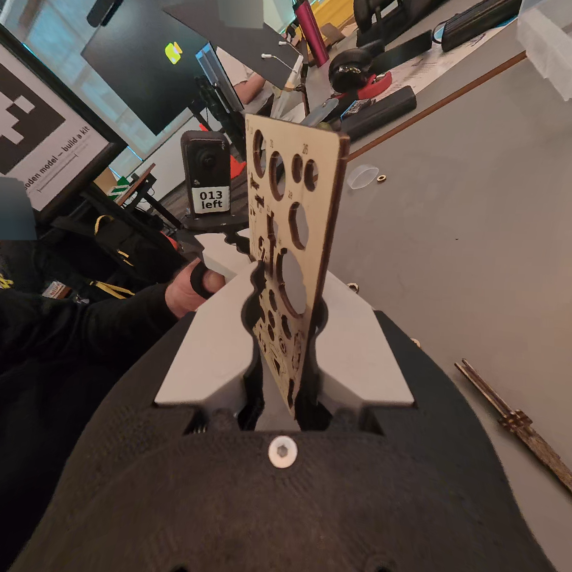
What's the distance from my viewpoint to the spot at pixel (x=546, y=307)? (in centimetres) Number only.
16.5
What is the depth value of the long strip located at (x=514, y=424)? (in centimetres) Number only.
13.4
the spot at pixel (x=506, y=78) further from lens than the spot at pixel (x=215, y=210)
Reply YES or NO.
YES
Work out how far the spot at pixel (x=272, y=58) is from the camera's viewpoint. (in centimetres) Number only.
65.3
